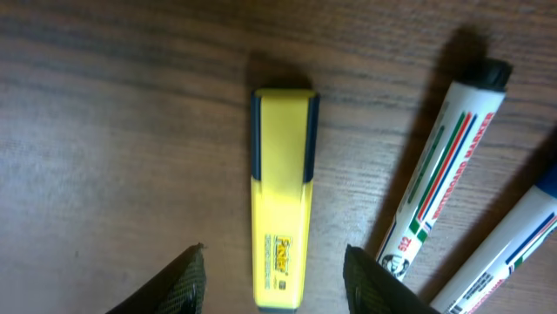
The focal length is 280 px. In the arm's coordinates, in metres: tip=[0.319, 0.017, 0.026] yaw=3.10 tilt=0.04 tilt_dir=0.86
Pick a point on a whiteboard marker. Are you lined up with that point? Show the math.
Whiteboard marker: at (474, 96)
Going straight down, the gripper lands at: (277, 214)
Offset right in the image: about 0.063 m
Offset up in the image: about 0.051 m
Image right, in the arm's axes = (cos(yaw), sin(yaw)) = (cos(3.10), sin(3.10)) = (-0.999, 0.042)
Image up, in the arm's axes = (-sin(yaw), cos(yaw)) = (-0.042, -0.999)
Move = offset right * image right + offset up * image up = 0.063 * (-0.999, 0.042) + 0.051 * (-0.042, -0.999) = (-0.065, -0.048) m
Target = tip + move = (0.319, 0.017) + (-0.065, -0.048) = (0.254, -0.031) m
Length of the move = sqrt((-0.065)^2 + (-0.048)^2) = 0.081 m
Lined up (within 0.02 m)? 0.081 >= 0.02, so no
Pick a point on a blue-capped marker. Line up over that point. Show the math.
Blue-capped marker: at (525, 228)
Going straight down, the gripper lands at: (277, 214)
Offset right in the image: about 0.102 m
Offset up in the image: about -0.004 m
Image right, in the arm's axes = (cos(yaw), sin(yaw)) = (cos(3.10), sin(3.10)) = (-0.999, 0.042)
Image up, in the arm's axes = (-sin(yaw), cos(yaw)) = (-0.042, -0.999)
Move = offset right * image right + offset up * image up = 0.102 * (-0.999, 0.042) + (-0.004) * (-0.042, -0.999) = (-0.102, 0.008) m
Target = tip + move = (0.319, 0.017) + (-0.102, 0.008) = (0.217, 0.025) m
Length of the move = sqrt((-0.102)^2 + 0.008^2) = 0.102 m
Lined up already (within 0.02 m)? 0.102 >= 0.02, so no
